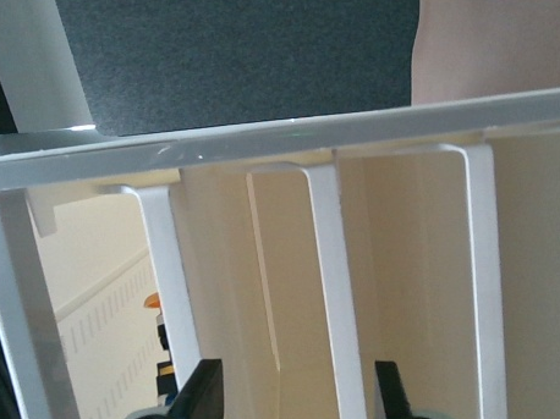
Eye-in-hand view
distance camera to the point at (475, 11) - 39 cm
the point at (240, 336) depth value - 31 cm
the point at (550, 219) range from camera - 26 cm
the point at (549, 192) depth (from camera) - 25 cm
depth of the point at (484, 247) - 20 cm
